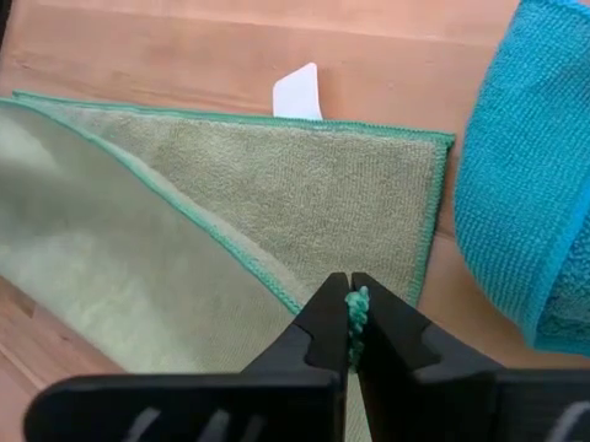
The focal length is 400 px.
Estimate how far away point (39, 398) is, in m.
0.036
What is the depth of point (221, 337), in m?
0.234
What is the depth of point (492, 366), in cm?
6.0
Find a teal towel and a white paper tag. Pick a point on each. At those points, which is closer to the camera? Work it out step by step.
Teal towel: at (579, 194), depth ≈ 12.8 cm
White paper tag: at (295, 91), depth ≈ 23.2 cm
Compare the depths: 12.8 < 23.2
Closer to the camera: teal towel
